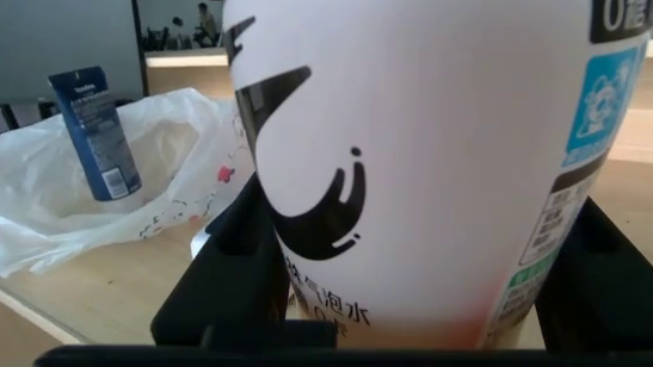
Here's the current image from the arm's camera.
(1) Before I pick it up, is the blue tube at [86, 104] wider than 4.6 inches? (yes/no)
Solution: No
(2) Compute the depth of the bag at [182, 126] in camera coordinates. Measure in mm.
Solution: It's roughly 632 millimetres from the lens.
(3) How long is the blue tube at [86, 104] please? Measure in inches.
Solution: It's 6.6 inches long.
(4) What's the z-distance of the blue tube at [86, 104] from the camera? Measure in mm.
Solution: About 477 millimetres from the camera.
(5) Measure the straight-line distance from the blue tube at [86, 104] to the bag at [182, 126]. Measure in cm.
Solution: It comes to 16.2 centimetres.
